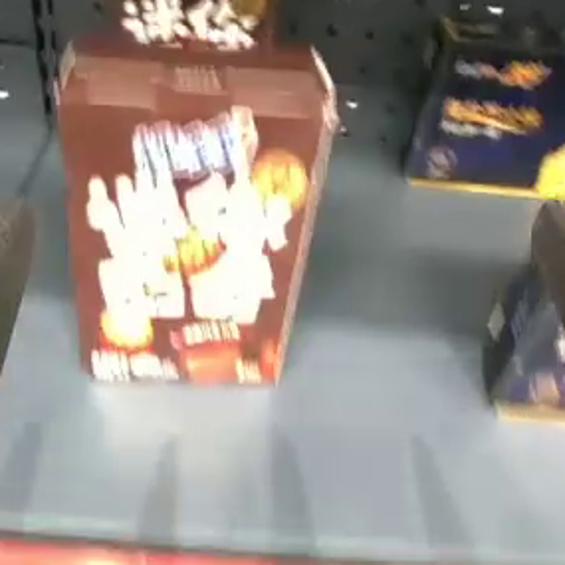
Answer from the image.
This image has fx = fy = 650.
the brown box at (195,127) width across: 4 inches
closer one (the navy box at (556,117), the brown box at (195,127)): the brown box
